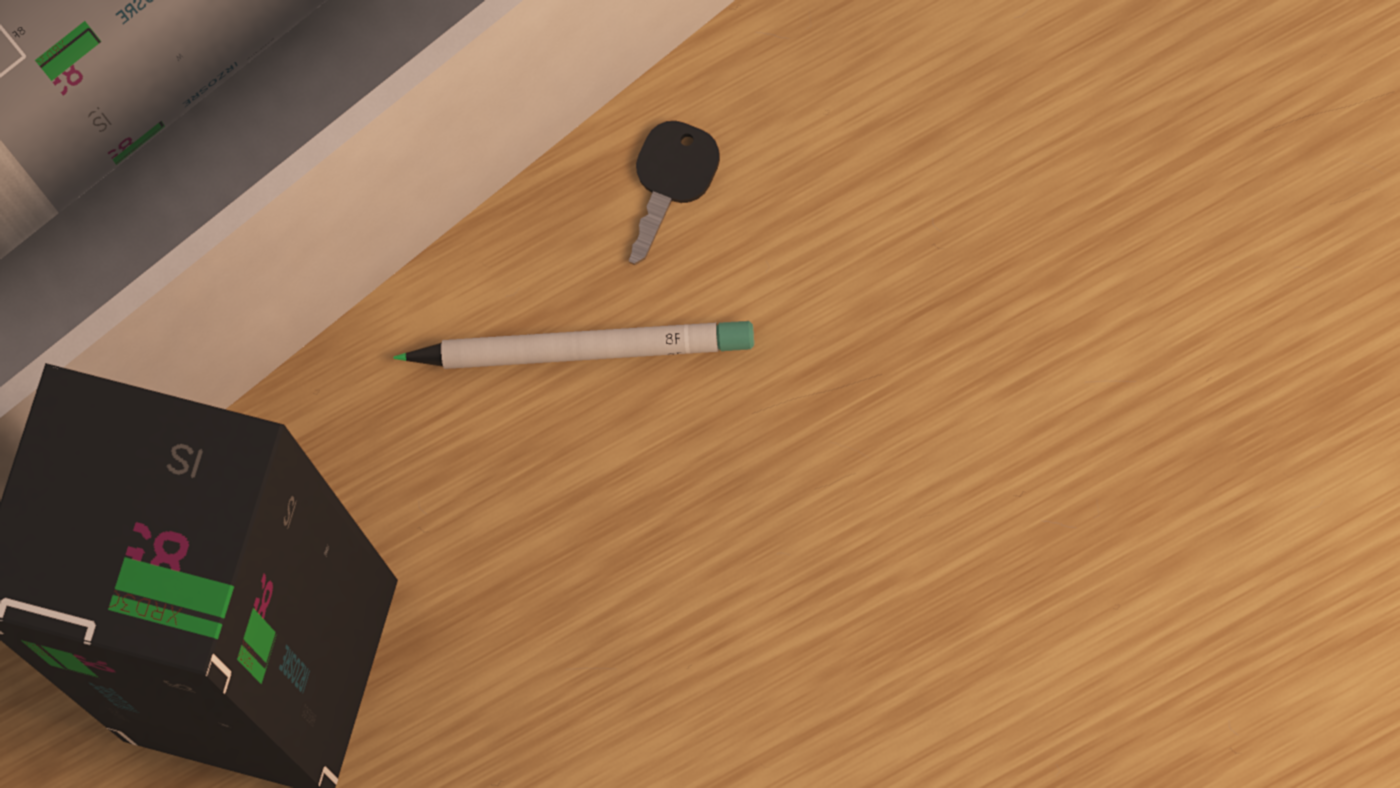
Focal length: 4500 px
<question>How far away from the viewer does the box at [189, 579] sit? Give it in feet.</question>
<answer>3.8 ft</answer>
<question>How far away from the viewer does the pen at [585, 345] sit? Give it in feet.</question>
<answer>4.5 ft</answer>
<question>How far away from the viewer does the key at [672, 175] sit? Give it in feet.</question>
<answer>4.5 ft</answer>
<question>How far away from the viewer does point [1186, 47] sit? Give it in feet.</question>
<answer>4.5 ft</answer>
<question>How far away from the viewer does point [149, 8] sit? Give it in feet.</question>
<answer>4.4 ft</answer>
<question>How far away from the viewer does point [23, 107] sit? Give it in feet.</question>
<answer>4.4 ft</answer>
<question>What's the camera's distance to point [264, 701]? Give it in feet.</question>
<answer>4.0 ft</answer>
<question>how far away is point [1069, 718] from the camera in this shot
Give it in feet.</question>
<answer>4.4 ft</answer>
